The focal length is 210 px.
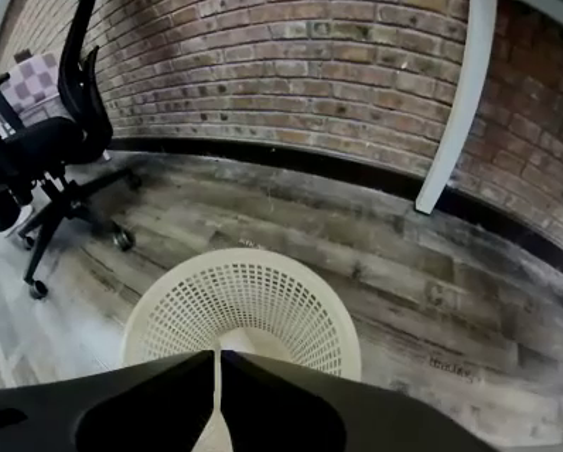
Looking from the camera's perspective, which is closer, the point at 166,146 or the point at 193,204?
the point at 193,204

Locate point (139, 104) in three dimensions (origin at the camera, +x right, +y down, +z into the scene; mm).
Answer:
(-695, -669, 877)

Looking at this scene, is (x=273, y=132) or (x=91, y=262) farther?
(x=273, y=132)

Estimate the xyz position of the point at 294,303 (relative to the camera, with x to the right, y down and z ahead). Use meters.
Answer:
(0.023, 0.112, 0.303)

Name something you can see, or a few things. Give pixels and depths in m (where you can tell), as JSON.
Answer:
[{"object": "bin", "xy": [244, 299]}, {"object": "brick wall", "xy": [328, 16]}, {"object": "black office chair", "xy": [33, 157], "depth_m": 0.320}]

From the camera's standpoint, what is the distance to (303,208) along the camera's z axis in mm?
726

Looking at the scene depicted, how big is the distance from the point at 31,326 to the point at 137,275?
0.45 metres

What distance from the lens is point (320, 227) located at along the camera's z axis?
672mm

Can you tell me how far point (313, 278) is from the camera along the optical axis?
0.27m

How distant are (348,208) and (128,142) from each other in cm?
132.9

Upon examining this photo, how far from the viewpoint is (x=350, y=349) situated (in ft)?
0.69

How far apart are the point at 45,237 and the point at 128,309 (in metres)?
0.47

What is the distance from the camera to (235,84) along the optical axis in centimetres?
71.0

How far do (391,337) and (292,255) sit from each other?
1.042ft

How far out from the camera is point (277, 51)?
596mm

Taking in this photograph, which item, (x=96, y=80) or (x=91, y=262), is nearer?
(x=91, y=262)

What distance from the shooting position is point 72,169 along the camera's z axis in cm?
108.6

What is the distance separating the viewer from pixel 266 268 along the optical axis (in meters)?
0.29
